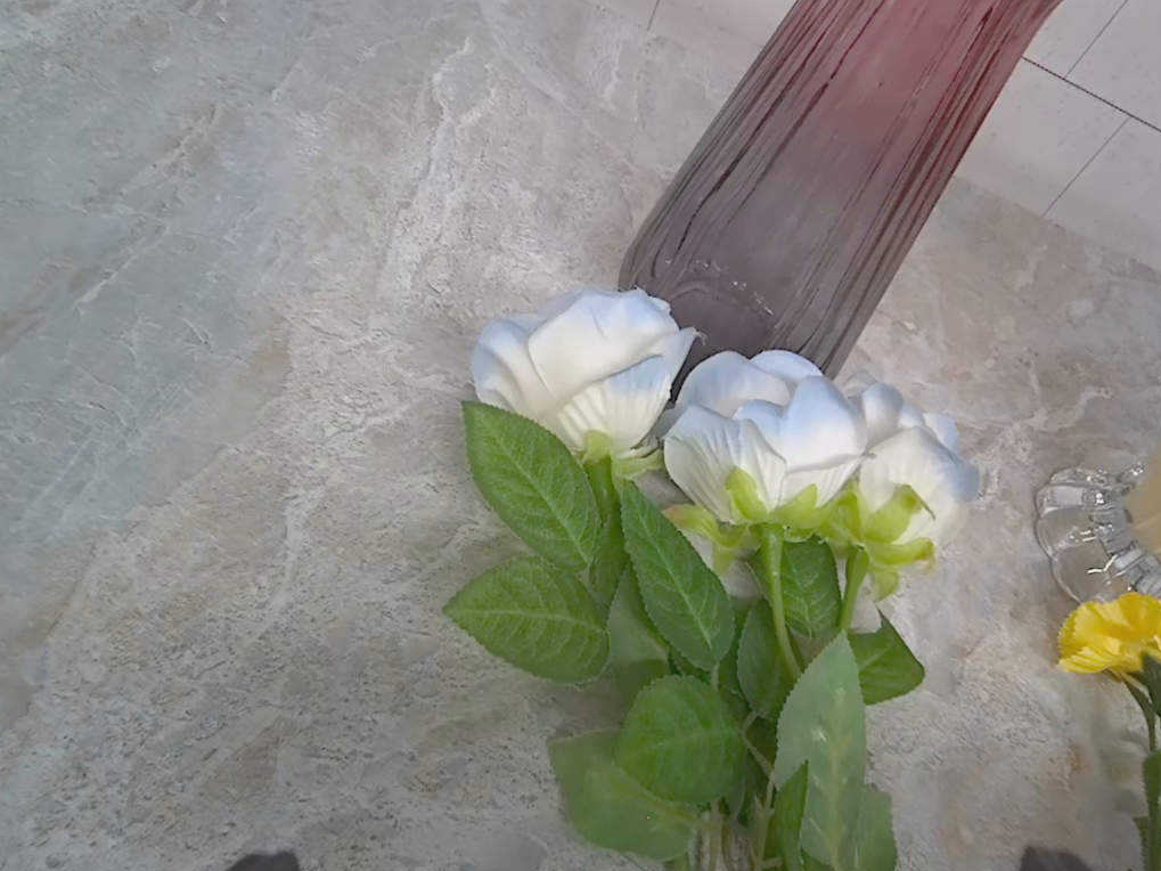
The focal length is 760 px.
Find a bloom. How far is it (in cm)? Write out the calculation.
Pixel: (582, 364)
Edge pixels: (509, 317), (667, 402)
Apparent span = √((667 - 509)² + (402 - 317)²) = 179 px
True span ≈ 5.8 cm
Depth = focal length × true span / apparent span = 760 × 5.8 / 179 = 24.6 cm
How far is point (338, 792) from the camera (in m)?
0.20
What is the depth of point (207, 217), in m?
0.28
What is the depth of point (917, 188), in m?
0.25
